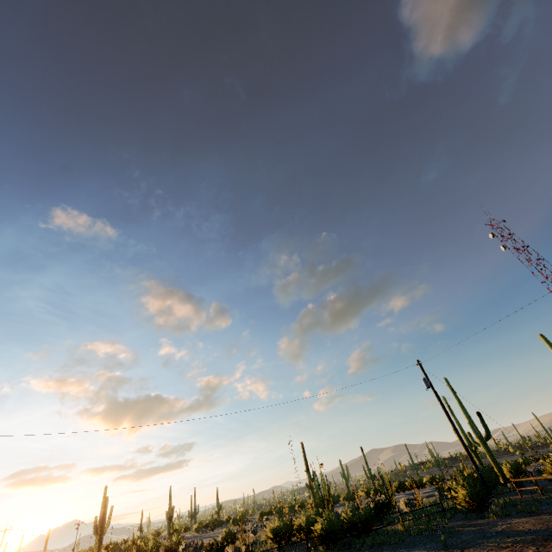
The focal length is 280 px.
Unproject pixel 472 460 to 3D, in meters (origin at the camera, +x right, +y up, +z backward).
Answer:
(12.46, -11.70, -17.53)

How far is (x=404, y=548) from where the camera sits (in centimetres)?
1120

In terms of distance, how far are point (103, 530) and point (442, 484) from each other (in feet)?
136

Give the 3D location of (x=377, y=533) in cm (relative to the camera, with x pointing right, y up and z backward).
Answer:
(534, -1358, -1455)

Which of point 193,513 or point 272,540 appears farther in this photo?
point 193,513

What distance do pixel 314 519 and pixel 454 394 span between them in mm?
17980

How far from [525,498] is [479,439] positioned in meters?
9.48

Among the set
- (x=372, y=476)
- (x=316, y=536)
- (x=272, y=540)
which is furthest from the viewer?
(x=372, y=476)

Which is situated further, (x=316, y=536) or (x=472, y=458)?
(x=472, y=458)

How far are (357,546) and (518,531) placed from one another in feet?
21.0

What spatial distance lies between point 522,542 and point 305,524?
1417 cm

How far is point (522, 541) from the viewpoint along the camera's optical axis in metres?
8.86

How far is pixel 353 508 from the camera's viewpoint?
601 inches

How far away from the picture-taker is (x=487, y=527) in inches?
456

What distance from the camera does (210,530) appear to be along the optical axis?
58719 mm

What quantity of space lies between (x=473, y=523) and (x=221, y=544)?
1796 cm

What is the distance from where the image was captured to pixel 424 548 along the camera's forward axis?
10.5 m

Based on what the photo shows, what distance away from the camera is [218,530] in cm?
5684

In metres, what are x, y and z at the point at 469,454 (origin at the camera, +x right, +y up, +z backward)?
(12.44, -11.44, -17.73)

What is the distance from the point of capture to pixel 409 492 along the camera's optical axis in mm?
40094

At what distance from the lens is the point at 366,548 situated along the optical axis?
41.1ft

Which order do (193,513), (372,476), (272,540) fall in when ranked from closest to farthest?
(272,540) → (372,476) → (193,513)

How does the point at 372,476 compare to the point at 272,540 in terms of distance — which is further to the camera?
the point at 372,476
